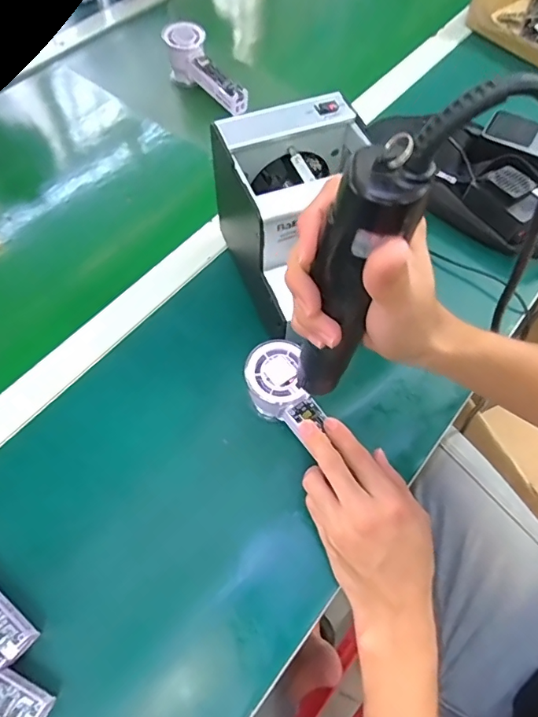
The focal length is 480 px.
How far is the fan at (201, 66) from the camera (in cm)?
65.8
